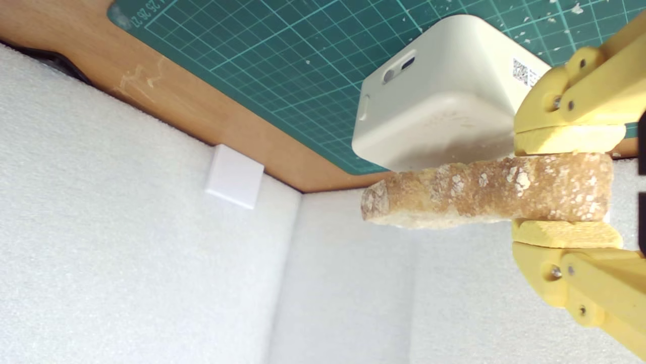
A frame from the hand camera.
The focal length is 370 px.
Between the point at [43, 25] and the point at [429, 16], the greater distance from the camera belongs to the point at [43, 25].
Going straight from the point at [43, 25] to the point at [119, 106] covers 11 centimeters.
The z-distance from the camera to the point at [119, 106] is 44 centimeters.
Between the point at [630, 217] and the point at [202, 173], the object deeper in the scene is the point at [202, 173].
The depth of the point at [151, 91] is 42 centimeters.
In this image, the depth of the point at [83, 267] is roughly 40 centimeters.
